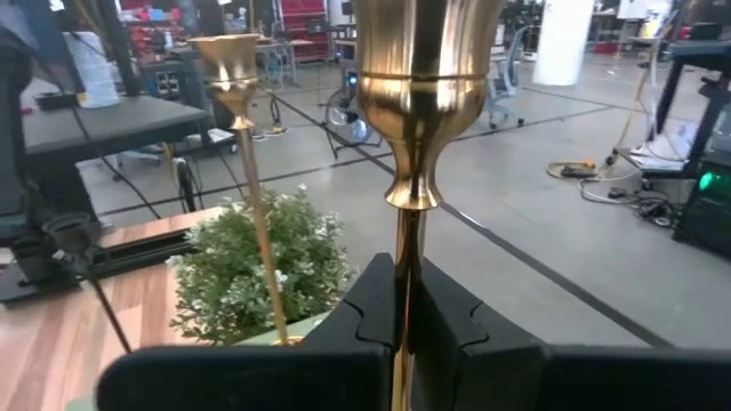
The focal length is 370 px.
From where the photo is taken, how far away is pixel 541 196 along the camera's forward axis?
264.6 centimetres

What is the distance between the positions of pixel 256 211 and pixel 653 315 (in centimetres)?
200.0

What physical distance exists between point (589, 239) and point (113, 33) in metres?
2.470

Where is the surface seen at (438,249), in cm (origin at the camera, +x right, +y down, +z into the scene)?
(41.7, 24.2, 214.2)

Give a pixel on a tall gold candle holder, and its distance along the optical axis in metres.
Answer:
[422,103], 0.079 metres

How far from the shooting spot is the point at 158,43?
344.9 centimetres

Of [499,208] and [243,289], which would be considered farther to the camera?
[499,208]

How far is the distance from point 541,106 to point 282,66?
3.443 meters

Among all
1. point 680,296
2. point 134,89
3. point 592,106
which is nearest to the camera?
point 134,89

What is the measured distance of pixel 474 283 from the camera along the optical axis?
187.1cm

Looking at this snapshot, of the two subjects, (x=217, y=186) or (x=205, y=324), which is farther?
(x=217, y=186)

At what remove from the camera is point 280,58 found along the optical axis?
502.9 cm

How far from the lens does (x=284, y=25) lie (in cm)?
496.0

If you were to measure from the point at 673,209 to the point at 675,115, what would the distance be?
4.324 feet

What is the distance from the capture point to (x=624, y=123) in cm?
401.3

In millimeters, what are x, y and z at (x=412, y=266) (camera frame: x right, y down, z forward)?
(12, 15, 94)

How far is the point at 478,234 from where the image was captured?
2258mm

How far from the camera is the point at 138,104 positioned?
120.3cm
